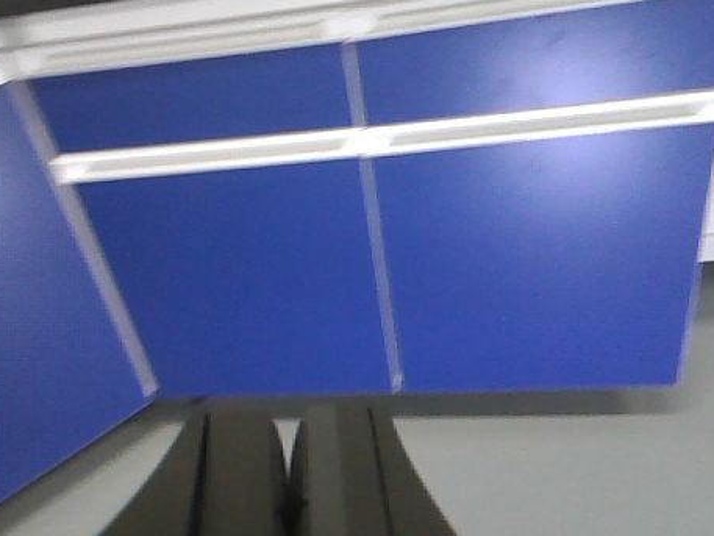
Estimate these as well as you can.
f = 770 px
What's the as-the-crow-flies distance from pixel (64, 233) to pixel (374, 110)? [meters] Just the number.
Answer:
0.433
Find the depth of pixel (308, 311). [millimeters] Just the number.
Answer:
1070
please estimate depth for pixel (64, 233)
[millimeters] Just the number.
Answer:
976
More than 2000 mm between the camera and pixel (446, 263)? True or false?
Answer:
false
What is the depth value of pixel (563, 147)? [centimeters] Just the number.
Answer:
89.2
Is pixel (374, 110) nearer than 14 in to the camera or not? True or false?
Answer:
false
